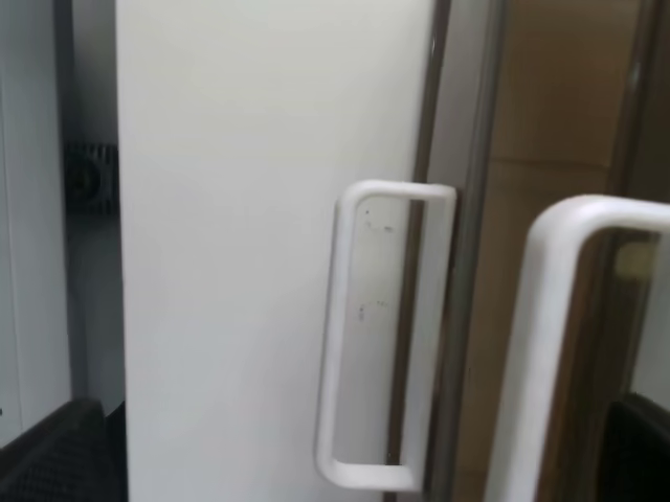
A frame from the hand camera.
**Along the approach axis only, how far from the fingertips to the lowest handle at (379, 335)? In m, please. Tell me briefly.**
0.140 meters or so.

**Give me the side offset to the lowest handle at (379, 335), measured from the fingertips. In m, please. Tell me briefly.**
About 0.020 meters right.

